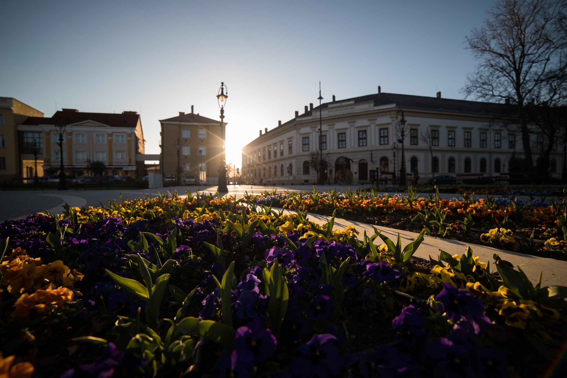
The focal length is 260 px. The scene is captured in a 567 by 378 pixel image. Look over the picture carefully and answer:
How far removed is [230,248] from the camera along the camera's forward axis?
2314mm

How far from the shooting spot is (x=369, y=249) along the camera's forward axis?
1.94 meters

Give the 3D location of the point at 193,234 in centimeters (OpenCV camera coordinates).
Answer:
(-97, 49, 278)

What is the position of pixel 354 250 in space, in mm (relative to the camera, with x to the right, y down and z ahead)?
(535, 462, 1947)

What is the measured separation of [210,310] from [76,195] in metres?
12.7

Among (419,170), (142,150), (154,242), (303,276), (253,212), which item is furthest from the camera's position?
(142,150)

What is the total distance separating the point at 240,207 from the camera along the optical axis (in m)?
5.13

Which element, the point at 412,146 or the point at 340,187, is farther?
the point at 412,146

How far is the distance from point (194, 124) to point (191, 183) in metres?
16.9

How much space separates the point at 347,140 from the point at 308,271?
3703 cm

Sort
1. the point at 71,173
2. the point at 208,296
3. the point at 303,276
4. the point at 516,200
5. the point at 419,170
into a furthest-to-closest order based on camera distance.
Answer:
the point at 71,173 → the point at 419,170 → the point at 516,200 → the point at 303,276 → the point at 208,296

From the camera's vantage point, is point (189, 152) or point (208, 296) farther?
point (189, 152)

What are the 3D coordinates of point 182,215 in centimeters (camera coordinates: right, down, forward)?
(-144, 38, 367)

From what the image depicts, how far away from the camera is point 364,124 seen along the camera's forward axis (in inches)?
1400

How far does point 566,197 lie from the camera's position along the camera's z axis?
15.2 ft

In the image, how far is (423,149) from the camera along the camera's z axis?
1388 inches

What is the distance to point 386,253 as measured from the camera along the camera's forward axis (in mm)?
1868

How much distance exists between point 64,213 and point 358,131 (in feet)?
118

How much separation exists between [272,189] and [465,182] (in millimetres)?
17692

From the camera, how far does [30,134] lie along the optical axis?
135ft

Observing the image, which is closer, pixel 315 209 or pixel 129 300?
pixel 129 300

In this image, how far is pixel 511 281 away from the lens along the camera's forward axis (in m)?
1.19

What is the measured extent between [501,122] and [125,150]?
5582cm
